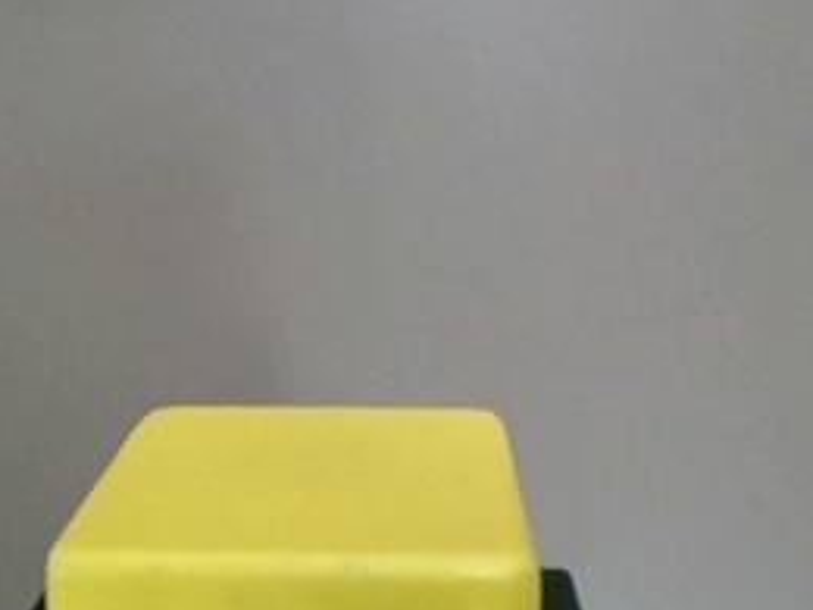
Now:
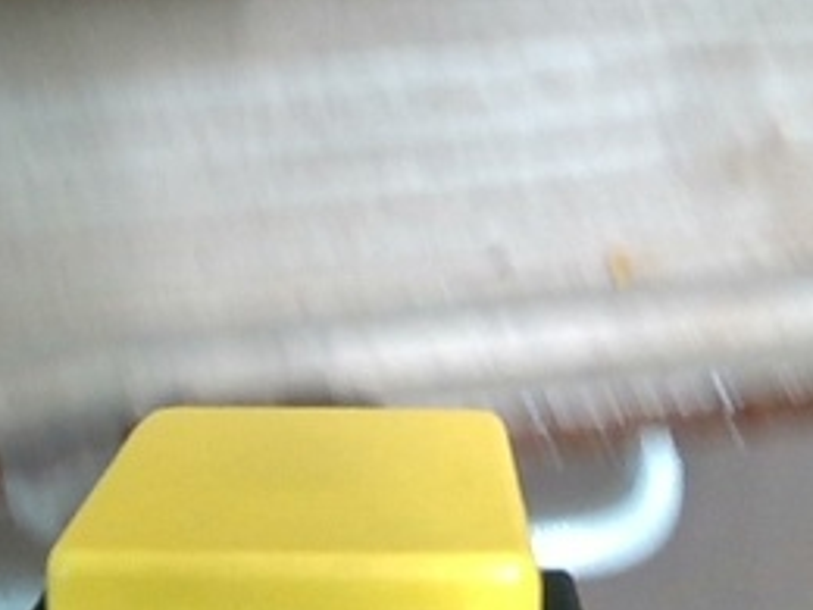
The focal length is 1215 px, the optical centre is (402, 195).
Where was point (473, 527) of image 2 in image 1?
moved
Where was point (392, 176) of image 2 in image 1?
out of view
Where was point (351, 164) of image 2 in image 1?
out of view
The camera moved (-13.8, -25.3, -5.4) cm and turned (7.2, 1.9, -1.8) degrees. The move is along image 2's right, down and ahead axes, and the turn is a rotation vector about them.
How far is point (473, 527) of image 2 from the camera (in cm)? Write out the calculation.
Match in image 1: it moved, so can't triangulate
Depth ≈ 12.9 cm
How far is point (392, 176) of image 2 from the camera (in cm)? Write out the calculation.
Match in image 1: out of view, so can't triangulate
Depth ≈ 27.1 cm
